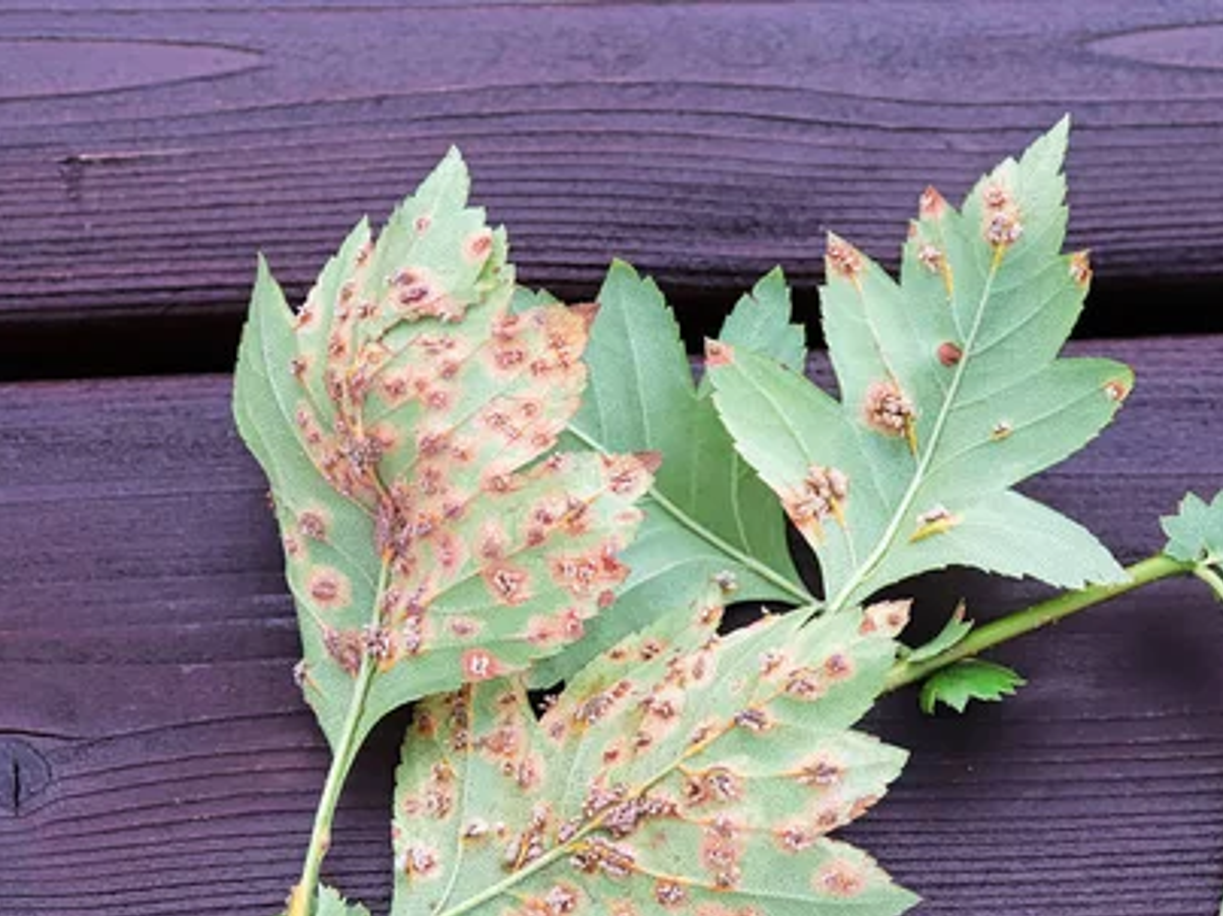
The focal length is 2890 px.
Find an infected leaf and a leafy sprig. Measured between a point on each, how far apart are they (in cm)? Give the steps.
Infected leaf: at (429, 462), depth ~ 31.5 cm
Leafy sprig: at (708, 729), depth ~ 30.8 cm
Difference in the image plane ~ 4.2 cm
Depth difference = 31.5 - 30.8 = 0.7 cm
Distance = sqrt(difference in the image plane**2 + depth difference**2) = sqrt(4.2**2 + 0.7**2) = 4.3 cm
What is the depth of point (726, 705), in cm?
30.8
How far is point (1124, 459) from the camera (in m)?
0.356
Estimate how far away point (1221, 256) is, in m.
0.374
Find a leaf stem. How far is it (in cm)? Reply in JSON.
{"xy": [1057, 608], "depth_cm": 33.7}
